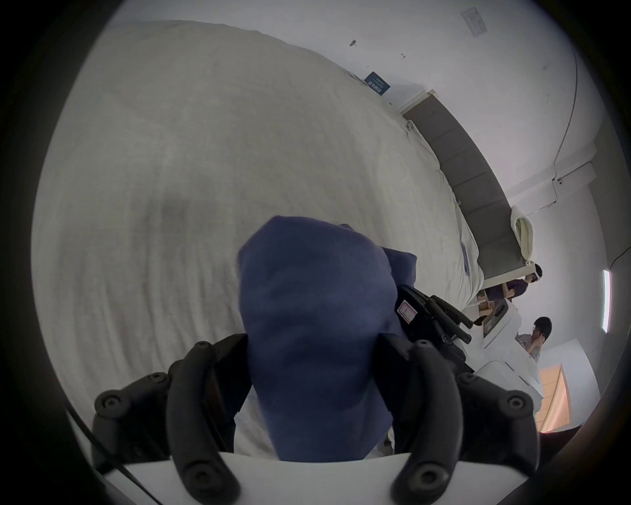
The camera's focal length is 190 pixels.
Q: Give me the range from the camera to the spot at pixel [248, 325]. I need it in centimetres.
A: Somewhere near 9.8 centimetres.
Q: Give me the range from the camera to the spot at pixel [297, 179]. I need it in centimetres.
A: Somewhere near 18.3 centimetres.
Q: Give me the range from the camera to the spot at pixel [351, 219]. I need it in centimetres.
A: Somewhere near 22.0 centimetres.
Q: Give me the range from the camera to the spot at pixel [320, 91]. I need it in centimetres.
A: Somewhere near 31.2 centimetres.
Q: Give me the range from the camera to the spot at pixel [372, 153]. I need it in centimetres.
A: Somewhere near 33.2 centimetres.
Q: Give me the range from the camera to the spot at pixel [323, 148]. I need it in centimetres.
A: Somewhere near 23.1 centimetres.
